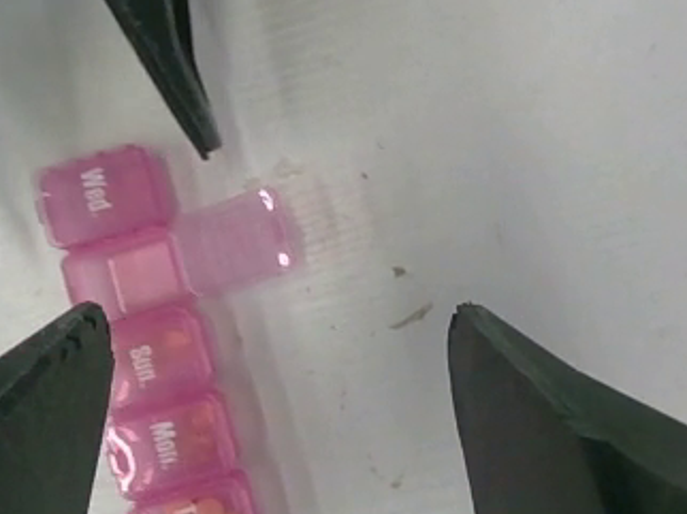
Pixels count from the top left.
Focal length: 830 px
what is distance of the spot at (350, 54) to the camera
Report lengths in cm. Reply in plain English.
=> Depth: 29.3 cm.
Tell me the distance from the viewpoint to the spot at (434, 274). Report lengths in cm. Reply in plain English.
=> It's about 28.9 cm away.
distance from the spot at (350, 54) to the spot at (434, 274) in cm? Reply in plain English.
=> Just about 8.3 cm.
Compute the depth of the spot at (521, 163) in camera coordinates. Report lengths in cm. Reply in plain English.
=> Maybe 28.9 cm.
Judging from the image, how far is the spot at (521, 163) from the spot at (587, 323) in cm? Reply in plain English.
=> Looks like 5.9 cm.
